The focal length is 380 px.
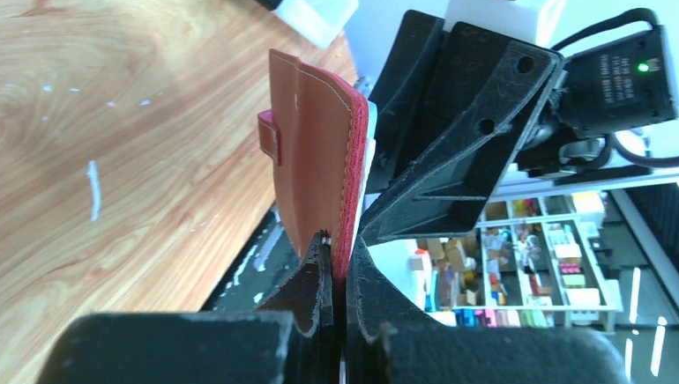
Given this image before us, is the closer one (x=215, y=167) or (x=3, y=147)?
(x=3, y=147)

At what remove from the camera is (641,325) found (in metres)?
3.74

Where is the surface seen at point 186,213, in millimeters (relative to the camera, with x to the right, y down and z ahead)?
(-110, 16, 274)

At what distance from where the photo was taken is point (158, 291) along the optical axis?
0.24 metres

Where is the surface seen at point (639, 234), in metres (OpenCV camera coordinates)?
(3.382, 0.483, 4.205)

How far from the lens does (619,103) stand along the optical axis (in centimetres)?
21.7

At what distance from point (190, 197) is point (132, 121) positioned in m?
0.07

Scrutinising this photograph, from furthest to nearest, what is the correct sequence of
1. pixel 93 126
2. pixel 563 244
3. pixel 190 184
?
1. pixel 563 244
2. pixel 190 184
3. pixel 93 126

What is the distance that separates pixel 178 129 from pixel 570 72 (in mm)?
266

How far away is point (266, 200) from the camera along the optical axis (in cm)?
37.0

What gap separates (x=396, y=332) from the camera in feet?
0.11

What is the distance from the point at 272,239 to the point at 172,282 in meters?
0.13

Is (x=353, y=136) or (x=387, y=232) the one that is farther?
(x=387, y=232)

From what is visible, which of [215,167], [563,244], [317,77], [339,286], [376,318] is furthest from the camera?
[563,244]

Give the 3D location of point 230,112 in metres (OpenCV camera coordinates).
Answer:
(-0.096, -0.070, 0.336)

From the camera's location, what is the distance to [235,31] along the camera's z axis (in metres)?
0.36

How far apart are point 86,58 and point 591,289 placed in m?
4.79

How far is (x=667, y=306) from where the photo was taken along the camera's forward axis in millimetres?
3712

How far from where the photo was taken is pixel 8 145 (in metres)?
0.18

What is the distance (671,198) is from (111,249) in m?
5.17

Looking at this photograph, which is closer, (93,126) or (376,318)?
(376,318)

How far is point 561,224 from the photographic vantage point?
4748 mm

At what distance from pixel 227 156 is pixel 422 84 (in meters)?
0.19
